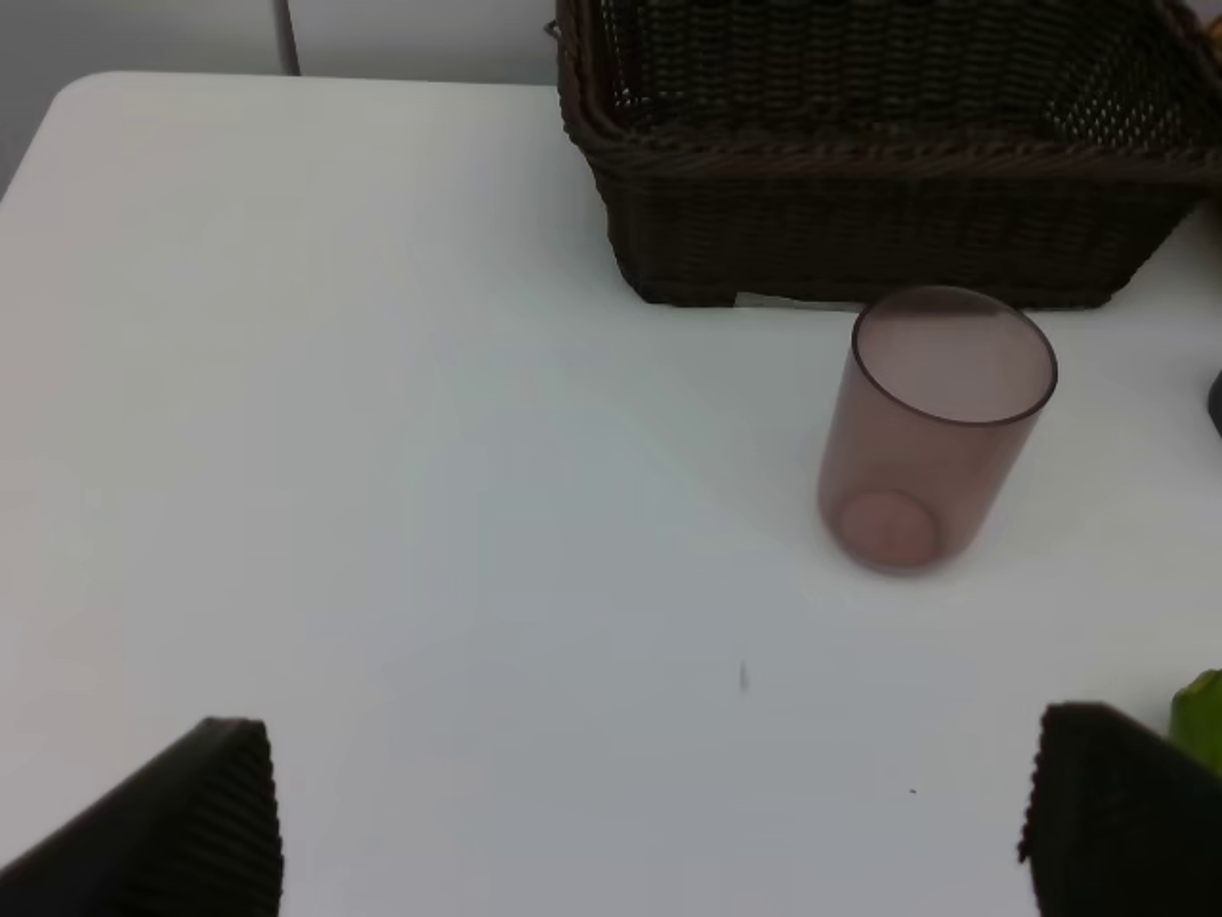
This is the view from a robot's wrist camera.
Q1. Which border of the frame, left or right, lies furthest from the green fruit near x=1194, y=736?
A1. left

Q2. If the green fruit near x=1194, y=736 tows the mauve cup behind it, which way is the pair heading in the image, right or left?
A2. right

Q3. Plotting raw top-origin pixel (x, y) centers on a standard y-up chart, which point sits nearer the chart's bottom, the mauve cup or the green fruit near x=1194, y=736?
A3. the mauve cup

